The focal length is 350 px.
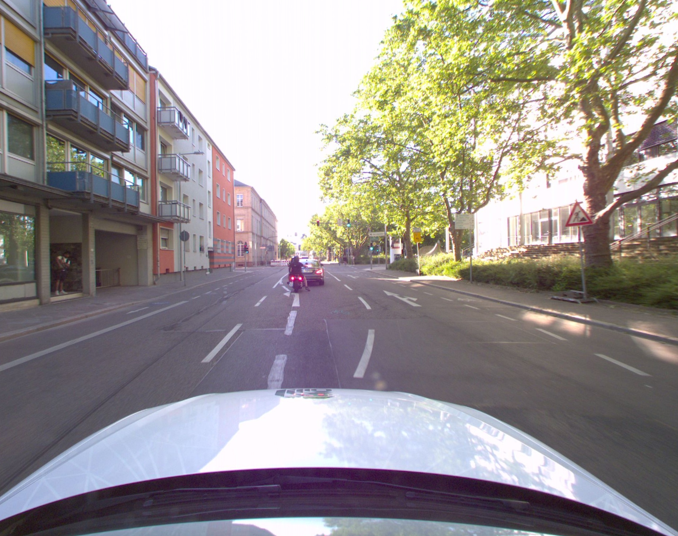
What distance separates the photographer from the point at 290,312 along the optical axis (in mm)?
9587

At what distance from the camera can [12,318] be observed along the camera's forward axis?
326 inches

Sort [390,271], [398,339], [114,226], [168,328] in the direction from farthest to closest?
[390,271]
[114,226]
[168,328]
[398,339]

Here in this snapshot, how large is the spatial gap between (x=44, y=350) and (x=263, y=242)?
65.4m

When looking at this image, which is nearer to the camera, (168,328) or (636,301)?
(168,328)

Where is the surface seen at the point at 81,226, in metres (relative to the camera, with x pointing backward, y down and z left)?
(-12.85, -1.65, 10.49)

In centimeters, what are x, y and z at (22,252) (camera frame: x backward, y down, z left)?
(-1031, -51, 1052)

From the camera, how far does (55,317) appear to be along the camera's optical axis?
8786 mm

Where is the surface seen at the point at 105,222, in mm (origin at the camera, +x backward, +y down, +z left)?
(-14928, -2077, 10961)

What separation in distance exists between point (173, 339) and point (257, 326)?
5.89ft

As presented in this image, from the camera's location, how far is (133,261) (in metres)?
18.3

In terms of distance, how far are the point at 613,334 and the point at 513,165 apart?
8.76 m

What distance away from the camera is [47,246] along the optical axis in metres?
10.6

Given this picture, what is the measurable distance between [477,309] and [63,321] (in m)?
11.4

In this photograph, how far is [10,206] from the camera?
931 centimetres

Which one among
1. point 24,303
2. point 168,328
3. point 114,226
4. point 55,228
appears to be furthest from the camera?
point 114,226

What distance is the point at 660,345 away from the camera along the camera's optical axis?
265 inches

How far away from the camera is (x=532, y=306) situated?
431 inches

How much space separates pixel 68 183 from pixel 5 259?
302 centimetres

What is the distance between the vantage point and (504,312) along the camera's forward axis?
10.3 meters

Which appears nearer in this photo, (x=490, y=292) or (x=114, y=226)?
(x=490, y=292)

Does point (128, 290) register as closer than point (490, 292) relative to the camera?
No

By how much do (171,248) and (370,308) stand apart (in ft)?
53.9
